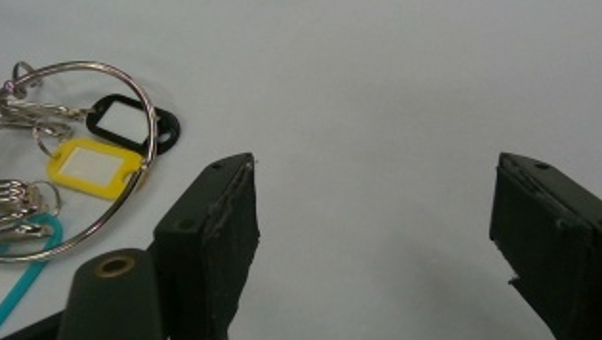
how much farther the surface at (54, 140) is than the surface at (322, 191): 4.3 cm.
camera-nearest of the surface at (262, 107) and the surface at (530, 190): The surface at (530, 190).
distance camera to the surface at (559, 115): 14.8 cm.
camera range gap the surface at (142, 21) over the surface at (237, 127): 5.5 cm.
